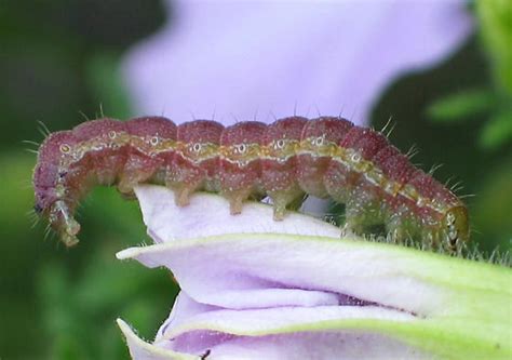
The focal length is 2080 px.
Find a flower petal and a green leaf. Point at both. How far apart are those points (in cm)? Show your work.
Flower petal: pixel (217, 217), depth: about 14.1 cm
Green leaf: pixel (461, 105), depth: about 17.3 cm
Difference in the image plane: about 2.2 cm
Depth difference = 17.3 - 14.1 = 3.2 cm
Distance = sqrt(difference in the image plane^2 + depth difference^2) = sqrt(2.2^2 + 3.2^2) = 3.9 cm
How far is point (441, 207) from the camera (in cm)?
14.3
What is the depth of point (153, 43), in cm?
21.1
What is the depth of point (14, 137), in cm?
21.6
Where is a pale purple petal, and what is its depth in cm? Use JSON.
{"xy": [301, 289], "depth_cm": 13.6}
